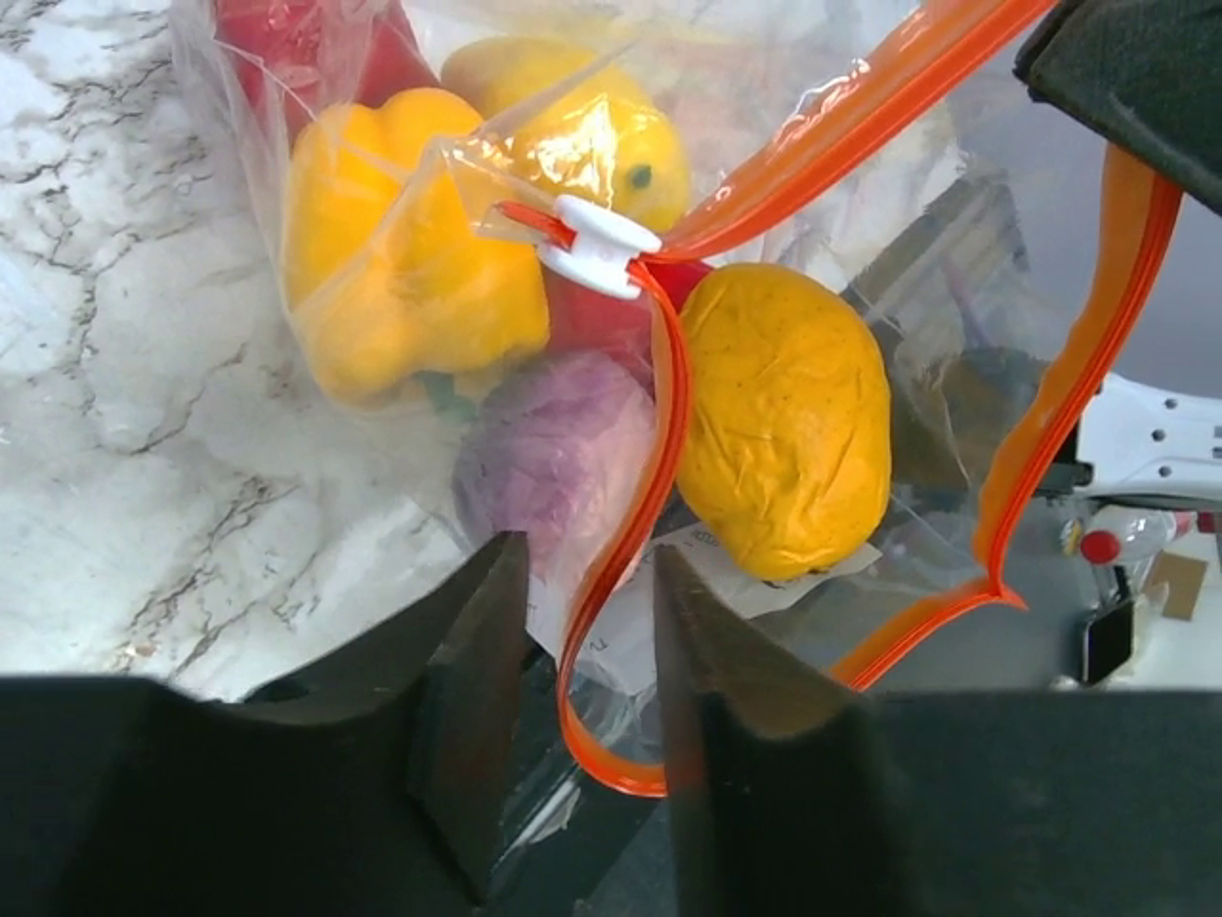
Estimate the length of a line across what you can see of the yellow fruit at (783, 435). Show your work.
True size ≈ 8.5 cm
Edge pixels: (783, 268), (783, 577)
Size in the image = 577 - 268 = 309 px
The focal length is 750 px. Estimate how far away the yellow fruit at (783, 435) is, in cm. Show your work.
Distance = focal length * true size / size in the image = 750 * 8.5 / 309 = 20.6 cm
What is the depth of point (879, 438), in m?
0.20
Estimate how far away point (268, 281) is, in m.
0.28
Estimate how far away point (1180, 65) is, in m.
0.11
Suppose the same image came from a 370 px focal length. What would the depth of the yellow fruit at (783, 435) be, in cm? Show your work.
Distance = focal length * true size / size in the image = 370 * 8.5 / 309 = 10.2 cm
